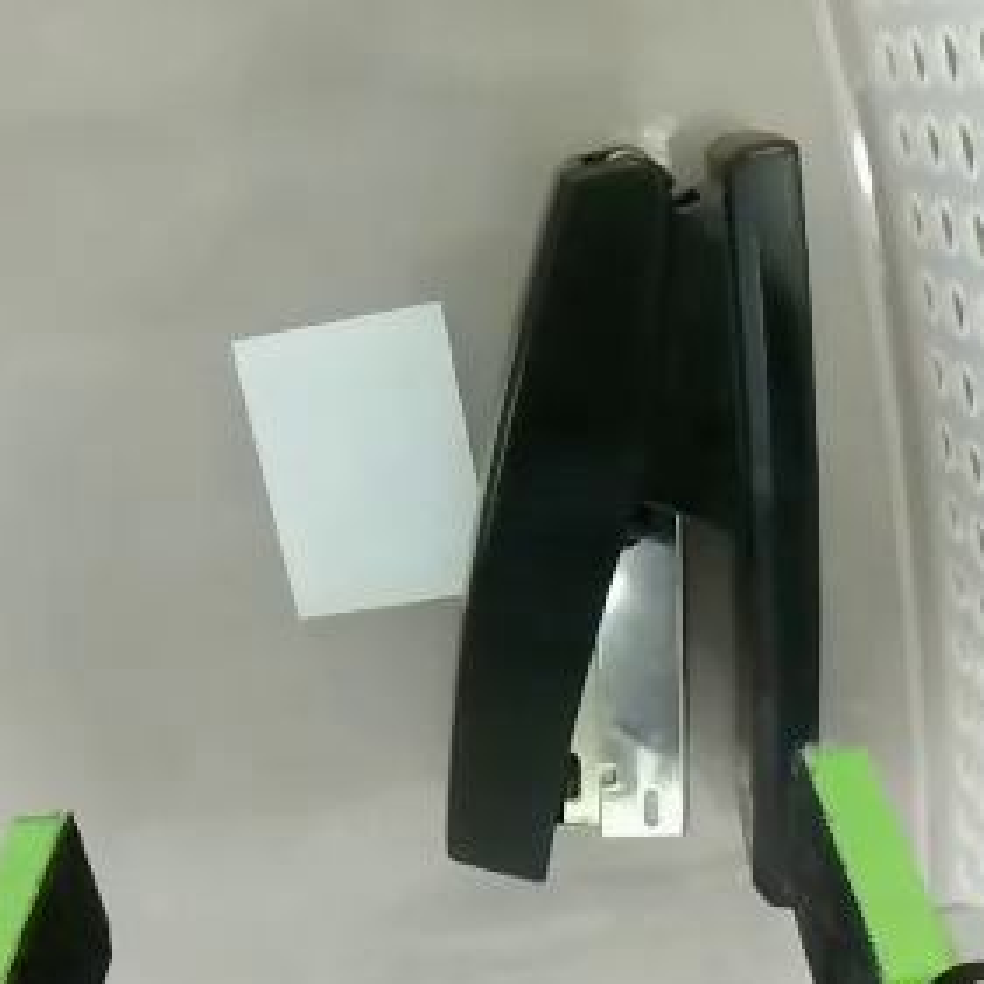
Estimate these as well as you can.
[request] Can you estimate how wide the small white label located at (351, 400) actually is?
[reply] approx. 3.5 cm
[request] Measure longest side of the small white label located at (351, 400).
[reply] approx. 4.9 cm
